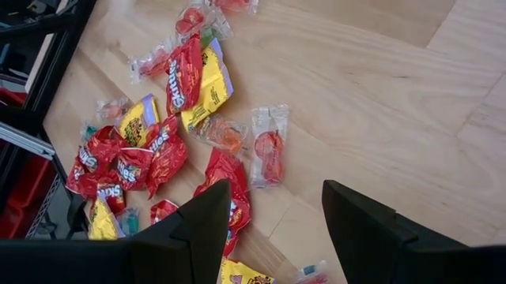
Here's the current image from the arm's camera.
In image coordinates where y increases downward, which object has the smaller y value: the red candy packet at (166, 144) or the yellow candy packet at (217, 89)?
the yellow candy packet
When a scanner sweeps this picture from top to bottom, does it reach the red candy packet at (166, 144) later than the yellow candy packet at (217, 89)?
yes
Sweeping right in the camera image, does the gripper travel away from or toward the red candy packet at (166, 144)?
away from
